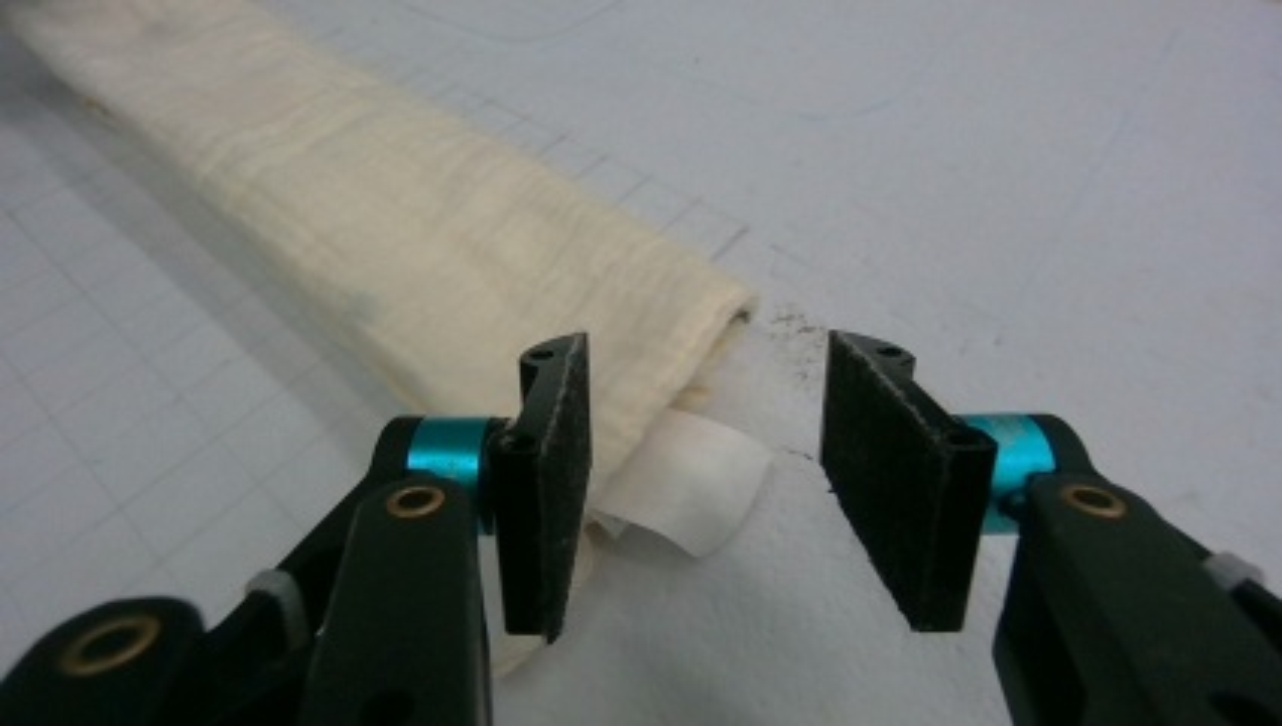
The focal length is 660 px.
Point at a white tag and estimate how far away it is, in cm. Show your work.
Location: (687, 485)
Edge pixels: (633, 453), (747, 510)
Apparent span = √((747 − 633)² + (510 − 453)²) = 127 px
True span ≈ 2.8 cm
Depth = focal length × true span / apparent span = 660 × 2.8 / 127 = 14.6 cm
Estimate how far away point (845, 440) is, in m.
0.10
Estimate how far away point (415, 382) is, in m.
0.15
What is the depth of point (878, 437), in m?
0.09
